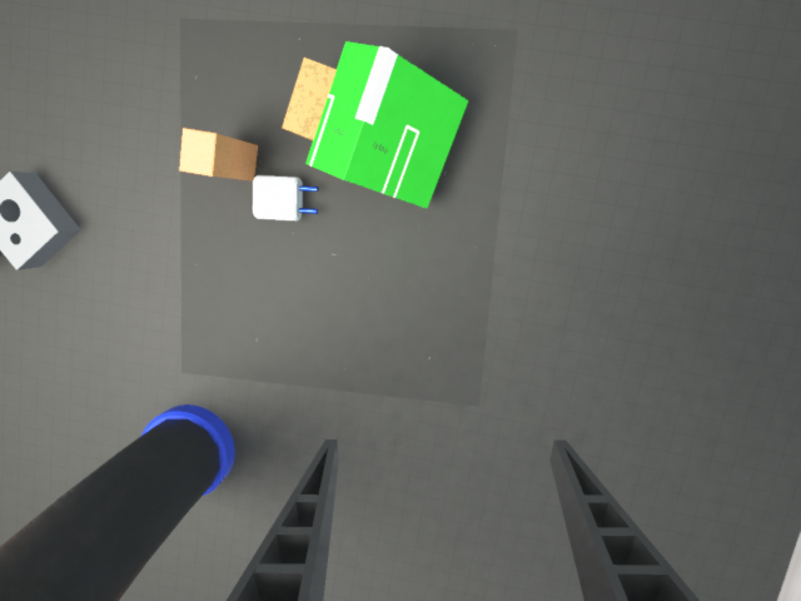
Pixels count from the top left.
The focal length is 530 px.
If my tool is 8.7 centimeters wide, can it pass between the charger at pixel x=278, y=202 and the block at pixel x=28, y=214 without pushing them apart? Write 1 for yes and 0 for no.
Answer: 1
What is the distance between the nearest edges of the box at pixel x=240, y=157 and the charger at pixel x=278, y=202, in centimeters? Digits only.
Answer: 0.6
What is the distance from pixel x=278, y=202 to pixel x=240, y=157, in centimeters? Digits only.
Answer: 4.7
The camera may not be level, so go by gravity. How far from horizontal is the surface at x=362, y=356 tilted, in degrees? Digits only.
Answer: 0
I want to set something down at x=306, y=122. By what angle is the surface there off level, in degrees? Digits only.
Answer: 0
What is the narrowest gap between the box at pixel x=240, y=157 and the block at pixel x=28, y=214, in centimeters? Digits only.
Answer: 15.7
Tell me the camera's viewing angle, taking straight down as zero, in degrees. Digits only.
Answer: 12
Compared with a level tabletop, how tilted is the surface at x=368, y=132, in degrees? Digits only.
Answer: 53
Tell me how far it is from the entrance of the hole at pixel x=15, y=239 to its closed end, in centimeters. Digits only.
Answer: 1.0
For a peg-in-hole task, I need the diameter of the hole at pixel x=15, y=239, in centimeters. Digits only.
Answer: 1.1
